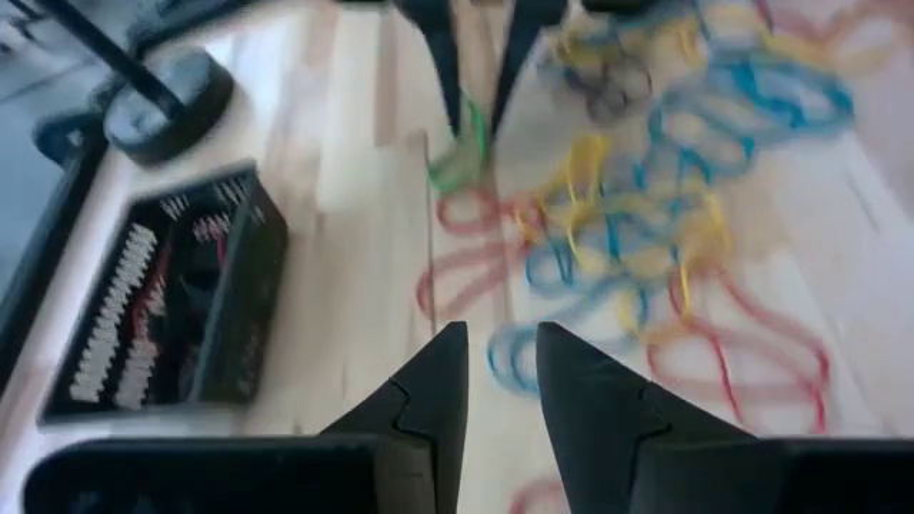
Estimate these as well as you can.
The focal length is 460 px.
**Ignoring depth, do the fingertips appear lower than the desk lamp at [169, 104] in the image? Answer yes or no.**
Yes.

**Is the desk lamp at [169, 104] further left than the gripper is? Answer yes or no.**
Yes.

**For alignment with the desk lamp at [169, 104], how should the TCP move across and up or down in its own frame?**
Left 27.7 centimeters and up 4.7 centimeters.

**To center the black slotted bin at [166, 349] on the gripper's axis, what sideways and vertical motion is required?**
Left 19.4 centimeters and down 9.3 centimeters.

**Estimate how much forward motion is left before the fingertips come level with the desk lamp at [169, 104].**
34.3 centimeters.

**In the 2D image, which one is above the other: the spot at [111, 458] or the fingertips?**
The fingertips.

